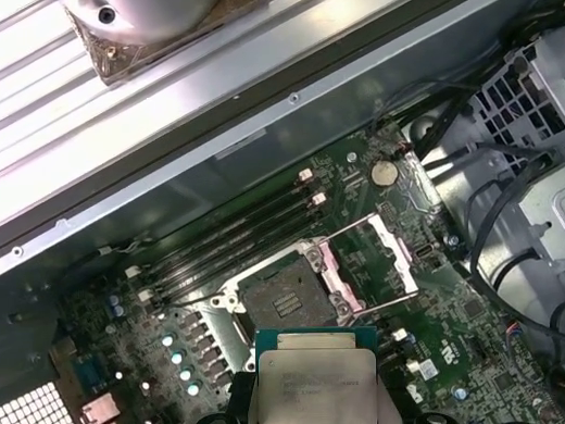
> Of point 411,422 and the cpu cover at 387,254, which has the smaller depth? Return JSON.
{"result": "point 411,422"}
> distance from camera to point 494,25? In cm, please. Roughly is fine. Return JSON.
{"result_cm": 27}
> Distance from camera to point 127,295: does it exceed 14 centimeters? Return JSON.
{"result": true}
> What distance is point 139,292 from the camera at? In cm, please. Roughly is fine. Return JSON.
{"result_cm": 32}
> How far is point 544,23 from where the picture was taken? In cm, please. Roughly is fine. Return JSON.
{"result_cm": 26}
